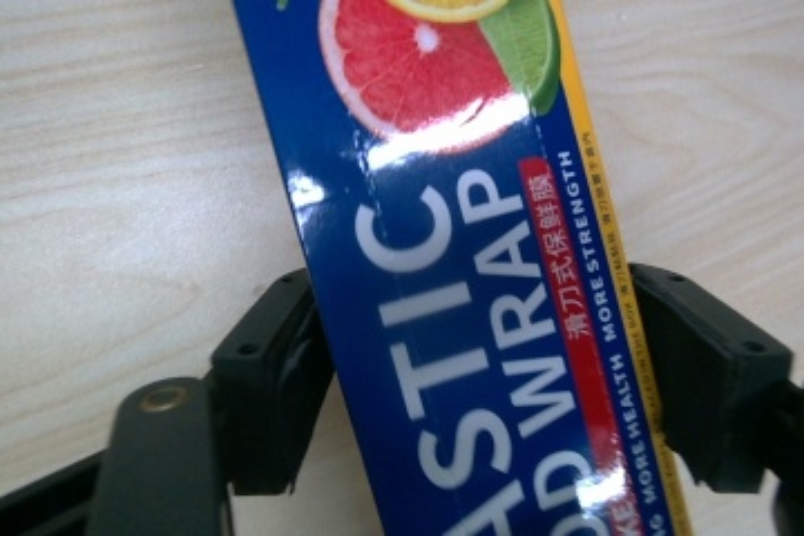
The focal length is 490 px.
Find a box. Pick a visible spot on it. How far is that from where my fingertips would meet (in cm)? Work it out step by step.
Where the fingertips would meet: at (472, 300), depth ≈ 11.4 cm
Box: at (425, 108), depth ≈ 6.1 cm
Forward = object depth - fingertip depth = 6.1 - 11.4 = -5.3 cm
Right of the fingertips ≈ -1.0 cm
Down from the fingertips ≈ -2.7 cm
Total distance = sqrt(forward^2 + right^2 + down^2) = sqrt((-5.3)^2 + (-1.0)^2 + (-2.7)^2) = 6.0 cm
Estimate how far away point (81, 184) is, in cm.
10.6
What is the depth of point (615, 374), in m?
0.064
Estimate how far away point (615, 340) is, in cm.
6.4
